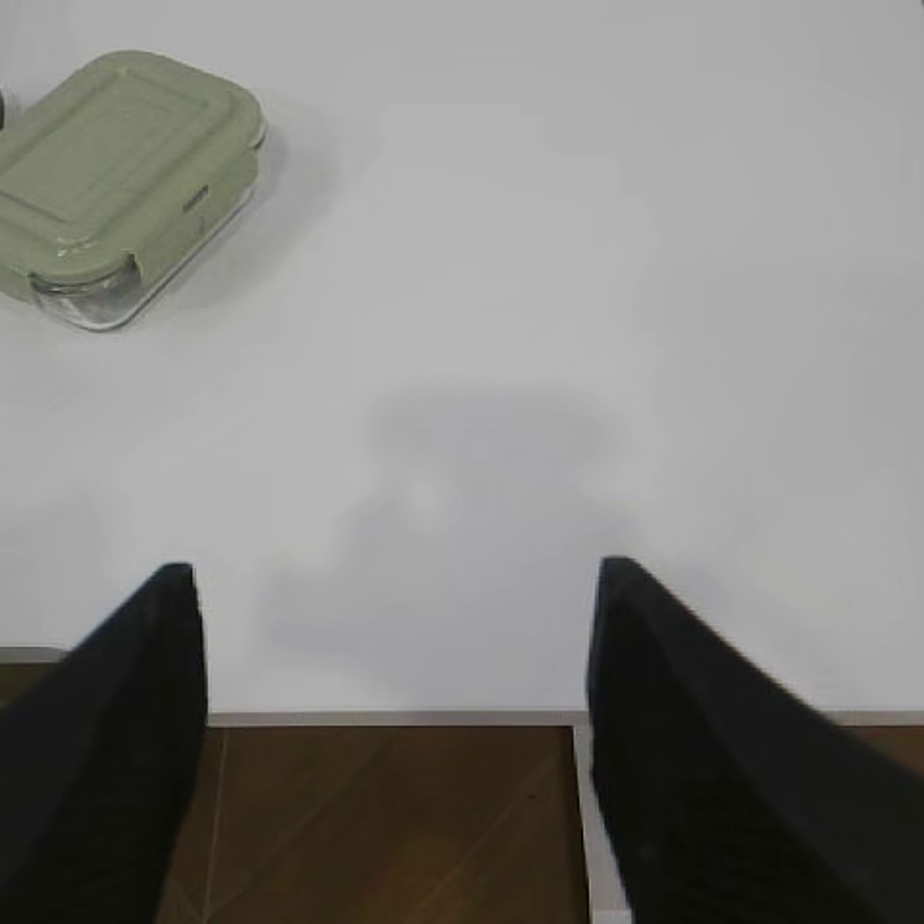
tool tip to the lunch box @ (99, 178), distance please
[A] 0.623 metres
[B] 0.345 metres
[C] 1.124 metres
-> B
